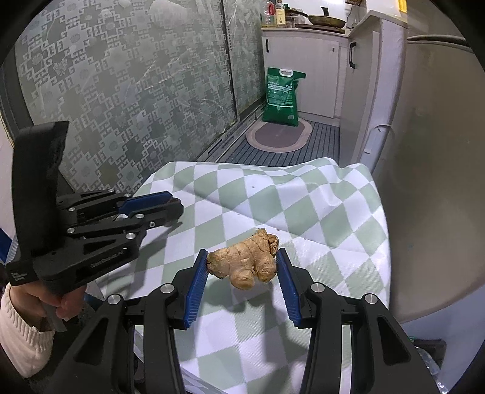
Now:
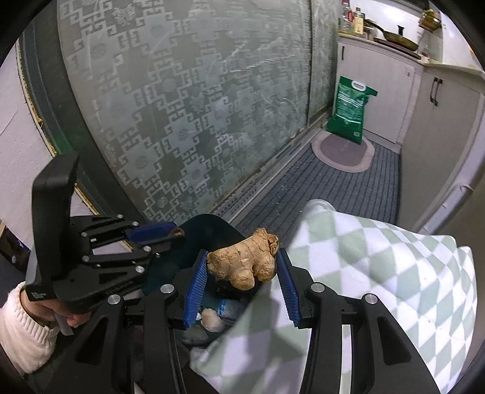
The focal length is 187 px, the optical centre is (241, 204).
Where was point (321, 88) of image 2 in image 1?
[250, 83]
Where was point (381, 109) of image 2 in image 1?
[312, 89]
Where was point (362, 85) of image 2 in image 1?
[289, 71]
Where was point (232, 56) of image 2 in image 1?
[144, 76]
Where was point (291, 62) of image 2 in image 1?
[206, 66]
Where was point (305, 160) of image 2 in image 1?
[240, 150]
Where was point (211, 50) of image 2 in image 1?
[125, 77]
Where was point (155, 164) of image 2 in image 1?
[96, 172]
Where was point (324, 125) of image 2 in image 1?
[259, 116]
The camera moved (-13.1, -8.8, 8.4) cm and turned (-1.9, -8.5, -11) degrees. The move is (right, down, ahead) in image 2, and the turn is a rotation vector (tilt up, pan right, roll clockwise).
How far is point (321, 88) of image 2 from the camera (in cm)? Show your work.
In image 1: (250, 83)
Lens distortion: too large to triangulate
Depth by eye ≈ 91.9 cm
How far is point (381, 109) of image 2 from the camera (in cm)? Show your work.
In image 1: (312, 89)
Lens distortion: too large to triangulate
Depth by eye ≈ 85.3 cm
